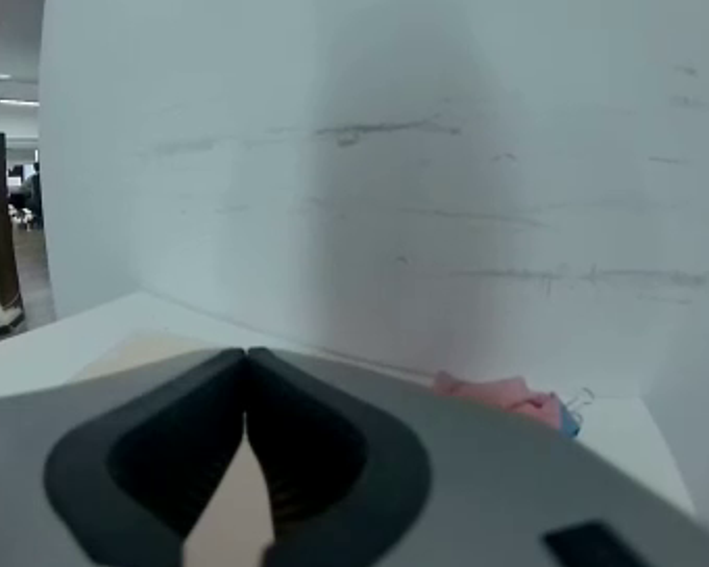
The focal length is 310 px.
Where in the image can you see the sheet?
(230, 549)

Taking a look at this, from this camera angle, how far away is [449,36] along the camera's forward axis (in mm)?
286

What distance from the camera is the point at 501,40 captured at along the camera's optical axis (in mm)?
276

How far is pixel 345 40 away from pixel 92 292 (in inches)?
31.89

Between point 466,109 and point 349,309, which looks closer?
point 466,109

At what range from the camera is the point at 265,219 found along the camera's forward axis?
419mm

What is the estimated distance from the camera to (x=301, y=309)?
44.7 cm

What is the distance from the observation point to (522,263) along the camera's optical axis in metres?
0.350

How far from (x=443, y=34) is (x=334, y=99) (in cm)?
14.5

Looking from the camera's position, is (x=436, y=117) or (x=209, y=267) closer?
(x=436, y=117)

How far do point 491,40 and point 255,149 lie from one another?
0.318 metres

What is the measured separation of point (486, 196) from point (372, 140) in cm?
13.9

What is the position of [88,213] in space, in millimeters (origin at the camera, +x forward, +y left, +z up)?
(556, 618, 135)

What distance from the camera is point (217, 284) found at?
481mm

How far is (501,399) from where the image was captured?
33.7cm

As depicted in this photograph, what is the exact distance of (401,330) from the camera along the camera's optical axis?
412 millimetres

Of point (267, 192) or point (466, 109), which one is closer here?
point (466, 109)

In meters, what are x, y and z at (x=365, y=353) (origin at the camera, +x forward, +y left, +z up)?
(0.436, -0.016, -0.090)
